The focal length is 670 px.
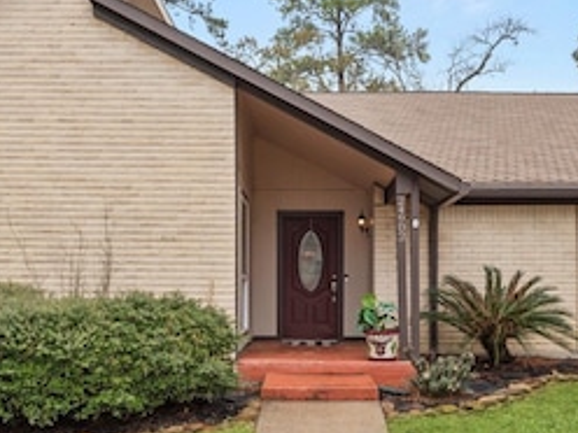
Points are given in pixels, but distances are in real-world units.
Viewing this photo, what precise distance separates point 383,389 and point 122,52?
5145mm

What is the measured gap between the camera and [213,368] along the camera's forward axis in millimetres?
6346

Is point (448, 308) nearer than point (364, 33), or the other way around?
point (448, 308)

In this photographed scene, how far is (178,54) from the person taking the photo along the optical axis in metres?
8.37

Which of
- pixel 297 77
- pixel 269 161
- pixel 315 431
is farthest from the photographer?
pixel 297 77

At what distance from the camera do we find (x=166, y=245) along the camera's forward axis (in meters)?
8.17

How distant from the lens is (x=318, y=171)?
11.3 m

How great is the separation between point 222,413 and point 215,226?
2.46 meters

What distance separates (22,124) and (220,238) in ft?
9.26

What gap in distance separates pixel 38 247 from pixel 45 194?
66cm

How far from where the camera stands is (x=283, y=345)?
1017 centimetres

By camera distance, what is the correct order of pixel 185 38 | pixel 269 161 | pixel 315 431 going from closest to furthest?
pixel 315 431, pixel 185 38, pixel 269 161

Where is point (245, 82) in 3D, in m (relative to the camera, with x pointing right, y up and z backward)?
(-0.51, 1.59, -8.18)

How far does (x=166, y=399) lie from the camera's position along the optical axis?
635 centimetres

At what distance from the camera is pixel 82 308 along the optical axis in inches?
242

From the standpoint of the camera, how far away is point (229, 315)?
791cm

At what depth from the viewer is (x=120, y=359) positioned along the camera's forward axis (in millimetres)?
5966

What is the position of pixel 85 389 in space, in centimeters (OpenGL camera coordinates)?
(-180, -155, -587)

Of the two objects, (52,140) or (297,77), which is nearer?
(52,140)

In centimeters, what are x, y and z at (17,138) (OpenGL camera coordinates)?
(-333, 93, -839)

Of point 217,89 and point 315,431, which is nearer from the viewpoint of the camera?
point 315,431

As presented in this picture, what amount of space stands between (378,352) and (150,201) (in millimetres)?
3415

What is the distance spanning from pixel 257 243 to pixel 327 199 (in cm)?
140
